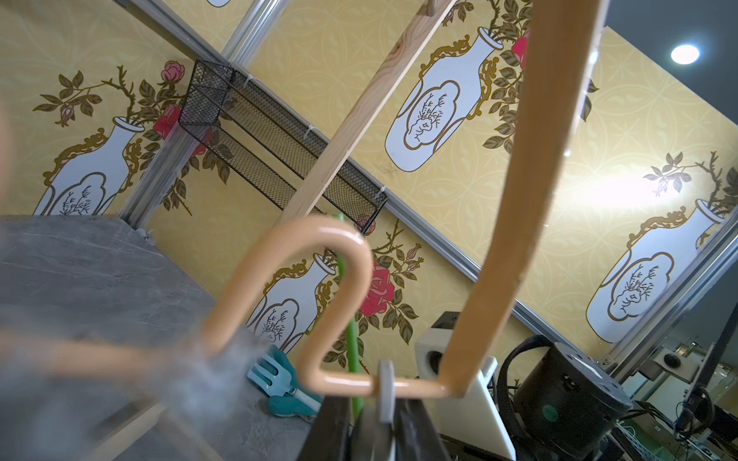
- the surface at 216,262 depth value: 27.1 inches
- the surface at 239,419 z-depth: 17.4 inches
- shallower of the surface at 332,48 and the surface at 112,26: The surface at 112,26
